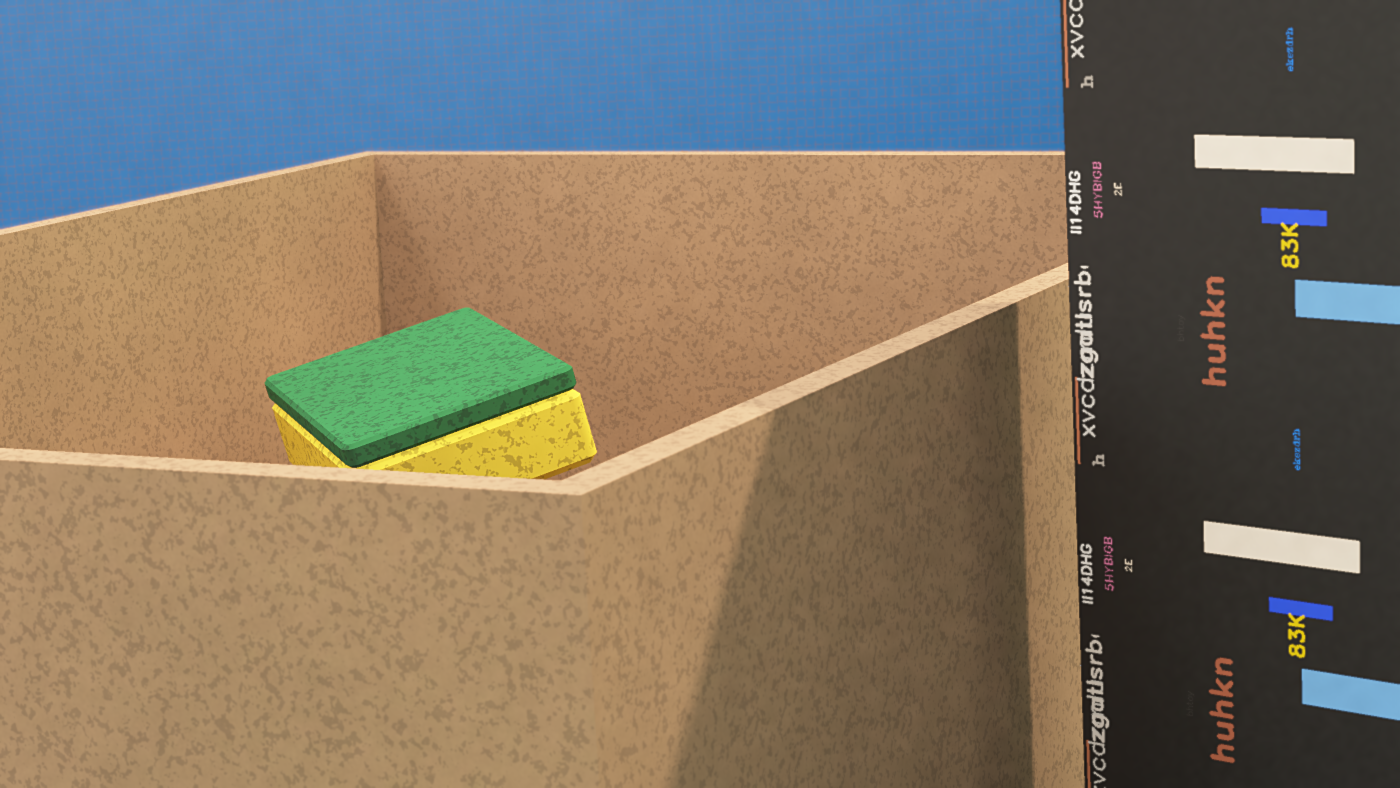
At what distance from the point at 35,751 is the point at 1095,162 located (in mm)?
198

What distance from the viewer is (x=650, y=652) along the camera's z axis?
1.418 ft

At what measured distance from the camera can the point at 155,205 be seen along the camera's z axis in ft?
2.612

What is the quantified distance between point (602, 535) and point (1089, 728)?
139 millimetres

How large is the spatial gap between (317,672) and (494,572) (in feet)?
0.118

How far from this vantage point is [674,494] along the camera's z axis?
43.7 cm

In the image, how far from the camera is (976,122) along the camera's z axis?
3.898 metres

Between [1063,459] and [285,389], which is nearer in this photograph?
[1063,459]

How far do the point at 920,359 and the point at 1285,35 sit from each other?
8.6 cm

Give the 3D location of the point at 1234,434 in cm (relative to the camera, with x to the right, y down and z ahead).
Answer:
(8.8, 0.7, 49.4)

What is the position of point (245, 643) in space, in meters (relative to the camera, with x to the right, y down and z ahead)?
(-0.067, 0.037, 0.444)

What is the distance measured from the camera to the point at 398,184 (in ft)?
2.906

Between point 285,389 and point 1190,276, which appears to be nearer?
point 1190,276

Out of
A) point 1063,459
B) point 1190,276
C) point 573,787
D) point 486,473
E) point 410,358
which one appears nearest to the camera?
point 573,787

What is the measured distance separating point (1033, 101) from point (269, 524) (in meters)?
3.510

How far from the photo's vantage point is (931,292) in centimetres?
81.3

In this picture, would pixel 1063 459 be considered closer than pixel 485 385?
Yes

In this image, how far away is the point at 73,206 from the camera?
398.2 cm

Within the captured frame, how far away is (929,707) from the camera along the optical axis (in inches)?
20.69

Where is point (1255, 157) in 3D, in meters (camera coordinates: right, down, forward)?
(0.089, -0.038, 0.482)

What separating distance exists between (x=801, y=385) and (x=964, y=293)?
1.084 ft

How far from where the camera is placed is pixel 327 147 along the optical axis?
3949mm

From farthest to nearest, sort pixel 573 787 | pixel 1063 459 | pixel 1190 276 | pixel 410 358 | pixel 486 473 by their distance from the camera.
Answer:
1. pixel 410 358
2. pixel 486 473
3. pixel 1063 459
4. pixel 1190 276
5. pixel 573 787
